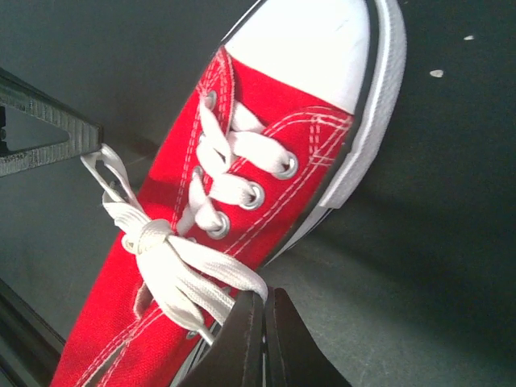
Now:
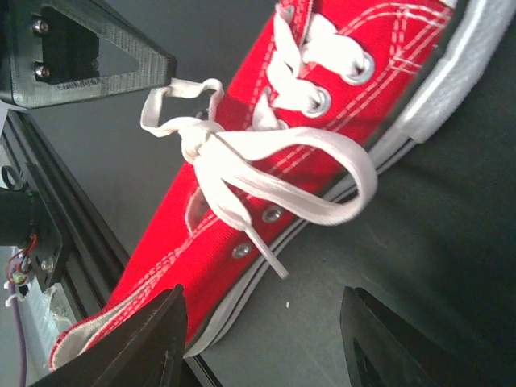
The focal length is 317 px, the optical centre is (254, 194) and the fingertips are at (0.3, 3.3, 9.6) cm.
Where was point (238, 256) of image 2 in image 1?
[191, 336]
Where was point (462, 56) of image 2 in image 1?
[363, 148]
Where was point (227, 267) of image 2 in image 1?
[181, 349]
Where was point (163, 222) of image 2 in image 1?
[102, 306]
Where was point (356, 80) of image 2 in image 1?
[284, 175]
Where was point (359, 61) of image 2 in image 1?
[284, 160]
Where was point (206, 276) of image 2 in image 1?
[162, 365]
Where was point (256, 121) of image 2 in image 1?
[194, 210]
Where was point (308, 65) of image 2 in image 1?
[239, 160]
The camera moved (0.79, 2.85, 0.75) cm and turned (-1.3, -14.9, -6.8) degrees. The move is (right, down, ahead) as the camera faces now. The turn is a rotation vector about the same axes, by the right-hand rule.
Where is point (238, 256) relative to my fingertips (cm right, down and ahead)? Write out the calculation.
Match in image 1: (191, 336)
Lens distortion: small
Without the rotation = (191, 336) rotated by (1.3, 14.9, 6.8) degrees = (259, 321)
Disparity in y = 321 - 256 = 65 px
Pixels from centre = 321 - 194 = 127 px
Depth = (focal length × move down - pixels from centre × move ahead) / disparity = (317 × 2.85 - 127 × 0.75) / 65 = (903.45 - 95.25) / 65 = 808.2 / 65 = 12.4 cm
Right of the camera = (x - centre x) × depth / focal length = (238 - 254) × 12.4 / 317 = -0.6 cm
Down from the camera = (y - centre y) × depth / focal length = (256 - 194) × 12.4 / 317 = 2.4 cm
From the fingertips = (right, down, depth) - fingertips = (-0.6, 2.4, 12.4) - (0.3, 3.3, 9.6) = (-0.9, -0.9, 2.8) cm
Between the fingers? no
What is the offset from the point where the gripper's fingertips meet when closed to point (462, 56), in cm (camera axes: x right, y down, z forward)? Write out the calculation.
Match in image 1: (363, 148)
Lens distortion: small
Without the rotation = (363, 148) rotated by (1.3, 14.9, 6.8) degrees = (473, 154)
Disparity in y = 154 - 56 = 98 px
Pixels from centre = 154 - 194 = -40 px
Depth = (focal length × move down - pixels from centre × move ahead) / disparity = (317 × 2.85 - (-40) × 0.75) / 98 = (903.45 - (-30)) / 98 = 933.45 / 98 = 9.5 cm
Right of the camera = (x - centre x) × depth / focal length = (462 - 254) × 9.5 / 317 = 6.2 cm
Down from the camera = (y - centre y) × depth / focal length = (56 - 194) × 9.5 / 317 = -4.1 cm
From the fingertips = (right, down, depth) - fingertips = (6.2, -4.1, 9.5) - (0.3, 3.3, 9.6) = (5.9, -7.4, -0.1) cm
Between the fingers? no
